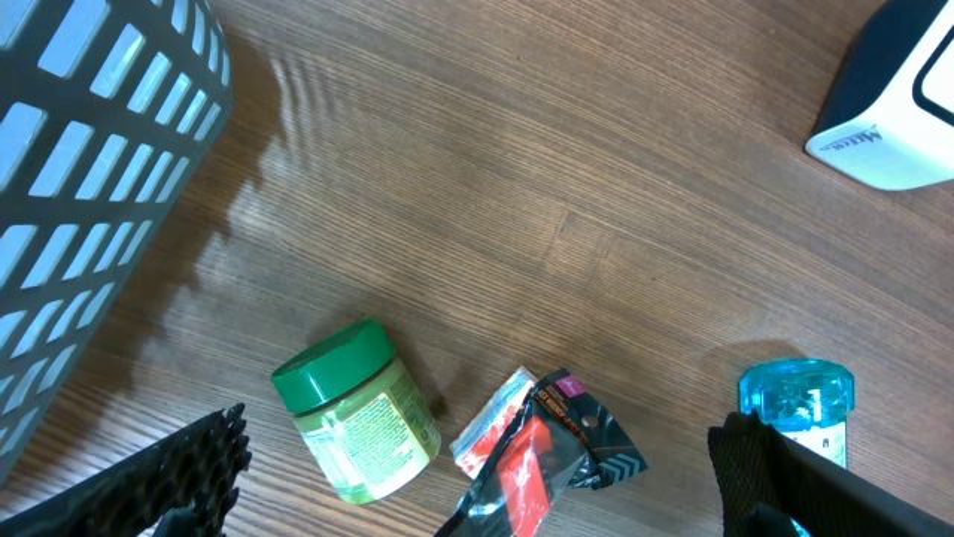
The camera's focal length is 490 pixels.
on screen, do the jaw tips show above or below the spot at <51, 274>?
In the image, the jaw tips are below the spot at <51, 274>.
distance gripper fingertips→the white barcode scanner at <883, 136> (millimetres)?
Estimated at 348 millimetres.
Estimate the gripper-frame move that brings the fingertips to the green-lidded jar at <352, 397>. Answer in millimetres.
The gripper should go 63 millimetres left, 93 millimetres down and 120 millimetres forward.
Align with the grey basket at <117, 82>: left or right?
For the grey basket at <117, 82>, it's left.
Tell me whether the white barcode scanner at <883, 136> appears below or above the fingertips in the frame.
The white barcode scanner at <883, 136> appears above the fingertips in the frame.
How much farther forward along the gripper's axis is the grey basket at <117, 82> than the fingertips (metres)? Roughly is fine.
Around 0.09 metres to go.
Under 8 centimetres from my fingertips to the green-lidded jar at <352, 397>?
No
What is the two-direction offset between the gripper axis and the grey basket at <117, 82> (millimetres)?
To center the grey basket at <117, 82> on the tool axis, the gripper moves 116 millimetres left and 58 millimetres up.
